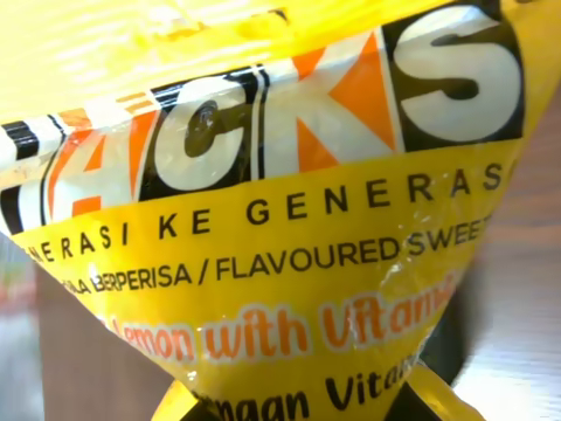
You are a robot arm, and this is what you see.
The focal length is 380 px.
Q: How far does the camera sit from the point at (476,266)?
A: 31.0 cm.
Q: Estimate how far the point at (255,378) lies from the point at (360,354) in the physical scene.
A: 1.8 cm.
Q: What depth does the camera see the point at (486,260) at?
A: 30.4 cm.
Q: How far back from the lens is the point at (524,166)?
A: 28.5 cm.
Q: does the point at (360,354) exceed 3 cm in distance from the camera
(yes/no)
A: Yes.
